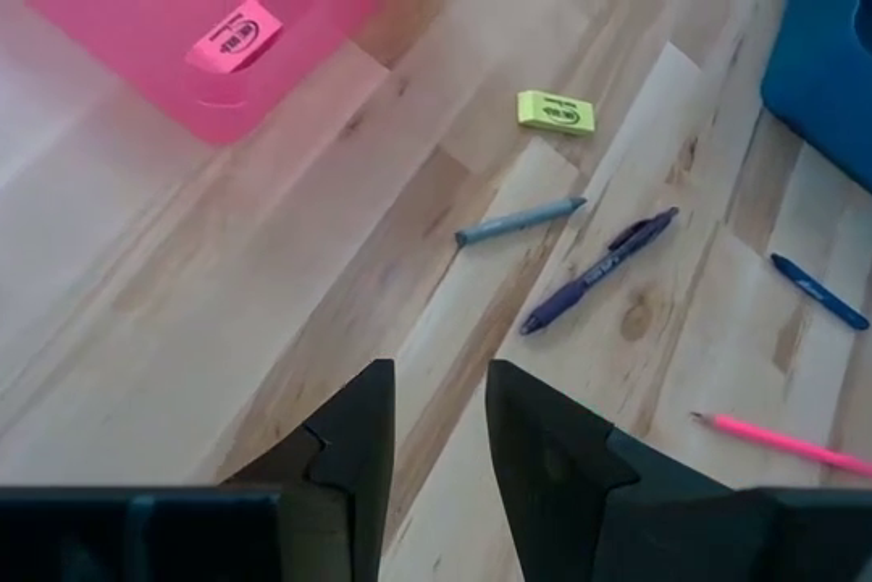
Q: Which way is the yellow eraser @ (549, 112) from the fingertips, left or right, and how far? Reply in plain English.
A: The off-center distance of the yellow eraser @ (549, 112) from the gripper centerline is 7.9 cm right.
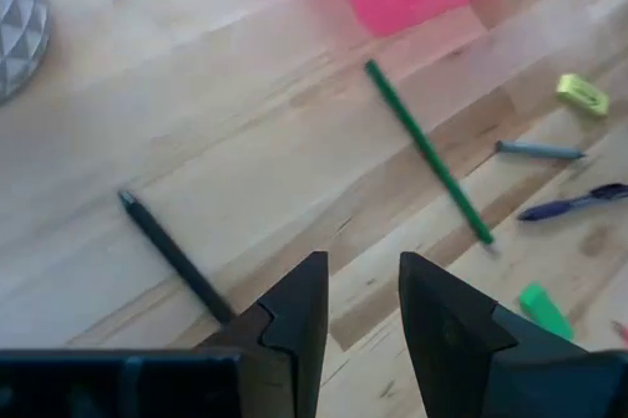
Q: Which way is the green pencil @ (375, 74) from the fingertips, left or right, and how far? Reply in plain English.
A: The off-center distance of the green pencil @ (375, 74) from the gripper centerline is 2.1 cm right.
